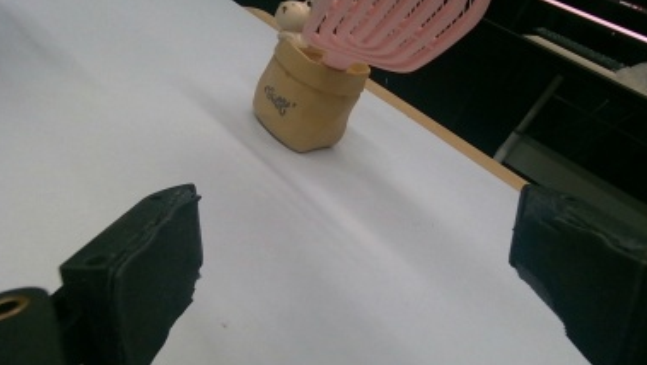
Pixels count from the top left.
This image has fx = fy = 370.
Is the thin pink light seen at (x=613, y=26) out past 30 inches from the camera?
yep
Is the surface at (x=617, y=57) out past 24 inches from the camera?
yep
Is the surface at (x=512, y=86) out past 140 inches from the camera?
nope
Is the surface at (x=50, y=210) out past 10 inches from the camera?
nope
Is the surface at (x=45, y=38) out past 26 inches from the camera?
nope
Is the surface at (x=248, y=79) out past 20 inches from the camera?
nope
